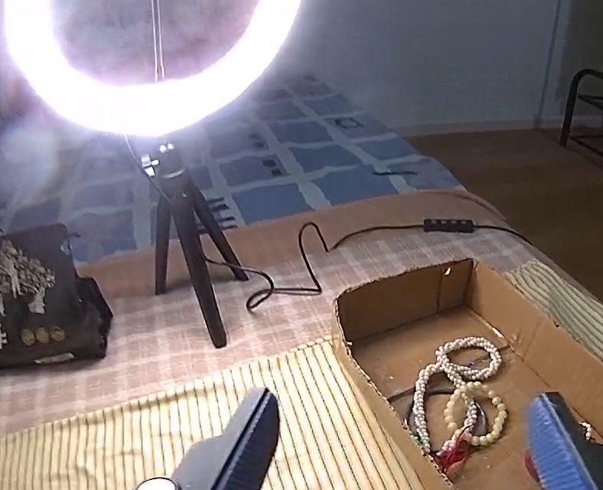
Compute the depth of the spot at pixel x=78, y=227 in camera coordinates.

734 millimetres

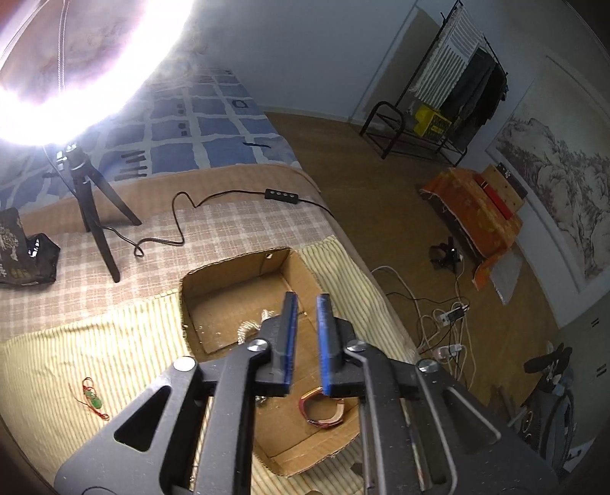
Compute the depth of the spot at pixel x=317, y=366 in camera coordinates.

291 millimetres

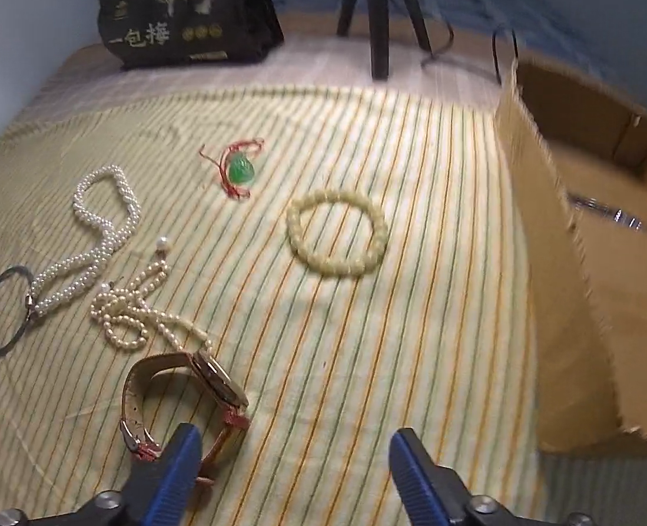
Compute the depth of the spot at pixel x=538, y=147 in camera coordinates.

153 millimetres

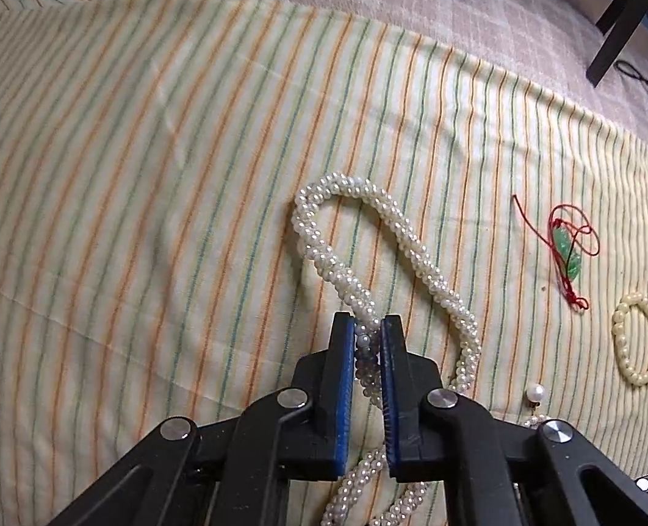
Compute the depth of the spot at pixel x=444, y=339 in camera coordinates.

148 millimetres

